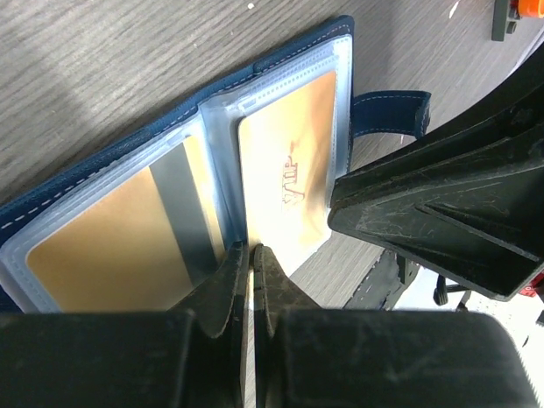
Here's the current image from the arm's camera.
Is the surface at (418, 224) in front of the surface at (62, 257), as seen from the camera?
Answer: no
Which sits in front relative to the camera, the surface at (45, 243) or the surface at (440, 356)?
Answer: surface at (440, 356)
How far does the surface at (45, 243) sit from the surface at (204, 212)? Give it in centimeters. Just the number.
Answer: 4.9
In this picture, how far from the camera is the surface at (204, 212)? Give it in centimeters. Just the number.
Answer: 12.5
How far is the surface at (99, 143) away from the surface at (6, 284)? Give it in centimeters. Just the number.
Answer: 4.0
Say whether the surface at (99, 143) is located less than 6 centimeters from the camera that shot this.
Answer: no
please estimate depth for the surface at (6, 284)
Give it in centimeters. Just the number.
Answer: 8.6
